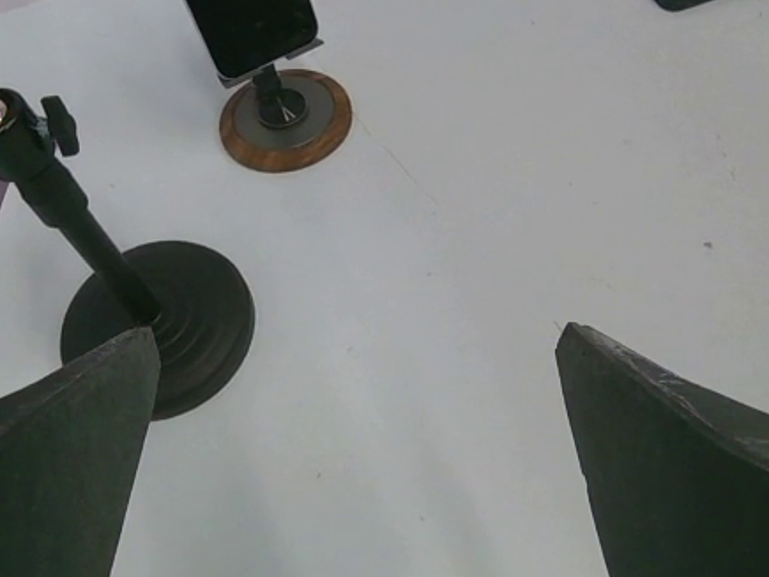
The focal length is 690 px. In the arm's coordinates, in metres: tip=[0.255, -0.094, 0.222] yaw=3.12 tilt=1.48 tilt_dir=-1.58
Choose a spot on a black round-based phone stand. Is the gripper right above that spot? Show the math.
Black round-based phone stand: at (204, 330)
Spot straight below the gripper: (417, 558)
Offset right in the image ~ -0.113 m
Offset up in the image ~ 0.120 m
Image right, in the arm's axes = (cos(yaw), sin(yaw)) = (cos(3.12), sin(3.12)) = (-1.000, 0.022)
Image up, in the arm's axes = (-sin(yaw), cos(yaw)) = (-0.022, -1.000)
Move = offset right * image right + offset up * image up = -0.113 * (-1.000, 0.022) + 0.120 * (-0.022, -1.000) = (0.110, -0.122) m
Goal = tip + move = (0.255, -0.094) + (0.110, -0.122) = (0.365, -0.216) m
Distance to move = sqrt(0.110**2 + (-0.122)**2) = 0.164 m
Lined up (within 0.02 m)? 0.164 >= 0.02, so no
